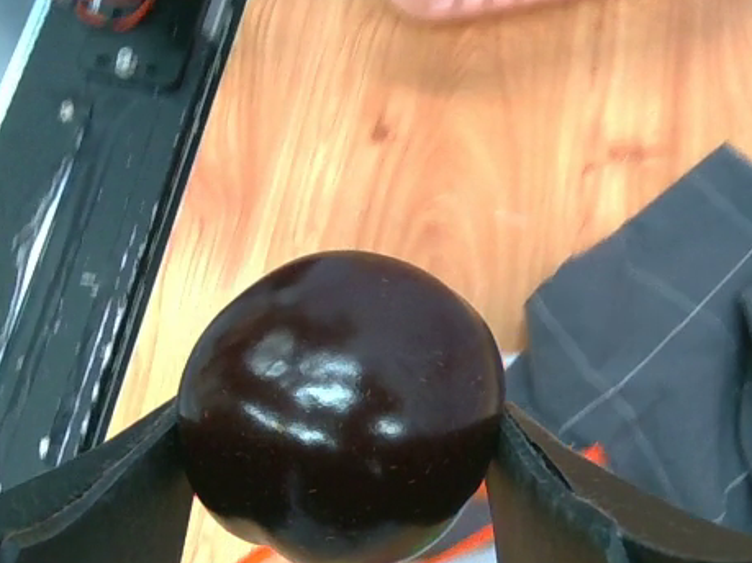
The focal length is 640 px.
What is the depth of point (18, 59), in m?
0.432
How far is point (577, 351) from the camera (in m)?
0.342
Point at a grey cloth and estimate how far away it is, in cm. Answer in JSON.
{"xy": [720, 352], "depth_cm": 35.8}
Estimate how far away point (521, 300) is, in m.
0.400
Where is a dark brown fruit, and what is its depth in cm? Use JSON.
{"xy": [338, 409], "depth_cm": 10.7}
